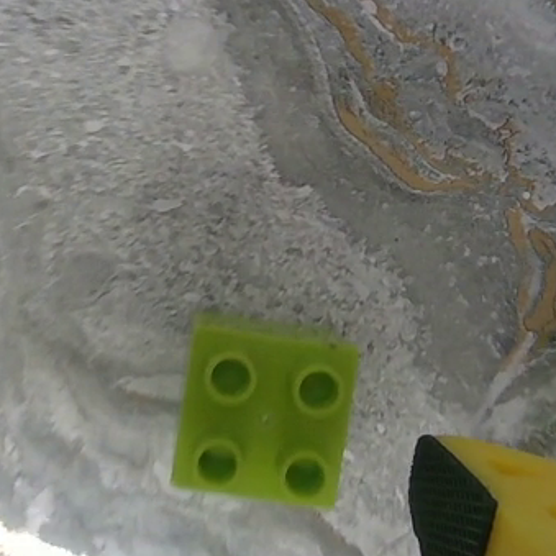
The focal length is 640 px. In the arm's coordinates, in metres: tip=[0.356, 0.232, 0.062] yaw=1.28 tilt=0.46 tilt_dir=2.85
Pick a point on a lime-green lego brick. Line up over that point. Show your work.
Lime-green lego brick: at (268, 392)
Where the gripper would land: (198, 422)
Offset right in the picture ~ 0.013 m
Offset up in the picture ~ 0.006 m
Picture right, in the arm's axes = (cos(yaw), sin(yaw)) = (cos(1.28), sin(1.28)) = (0.287, 0.958)
Picture up, in the arm's axes = (-sin(yaw), cos(yaw)) = (-0.958, 0.287)
Move = offset right * picture right + offset up * picture up = 0.013 * (0.287, 0.958) + 0.006 * (-0.958, 0.287) = (-0.002, 0.014) m
Target = tip + move = (0.356, 0.232) + (-0.002, 0.014) = (0.354, 0.246) m
Distance to move = sqrt((-0.002)**2 + 0.014**2) = 0.014 m
Already lined up (within 0.02 m)? 0.014 < 0.02, so yes
